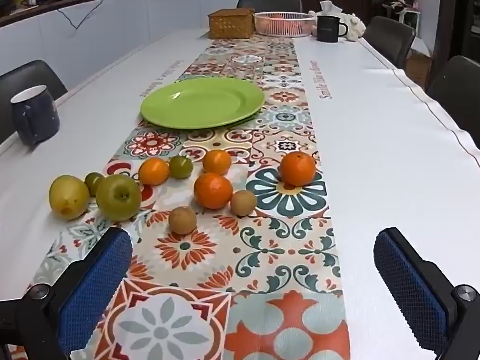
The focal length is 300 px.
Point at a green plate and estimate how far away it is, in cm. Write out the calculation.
Location: (197, 102)
Edges: (140, 107), (263, 99)
Apparent span = sqrt((263 - 140)^2 + (107 - 99)^2) = 123 px
True span: about 21.3 cm
Depth = focal length * true span / apparent span = 300 * 21.3 / 123 = 52.0 cm
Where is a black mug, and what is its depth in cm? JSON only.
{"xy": [35, 113], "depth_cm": 39.6}
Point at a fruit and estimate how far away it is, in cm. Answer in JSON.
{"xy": [69, 195], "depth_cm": 26.0}
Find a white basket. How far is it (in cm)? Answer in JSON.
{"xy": [268, 23], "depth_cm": 106.4}
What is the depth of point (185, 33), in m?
1.21
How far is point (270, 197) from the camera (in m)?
0.31
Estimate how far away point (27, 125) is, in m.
0.38
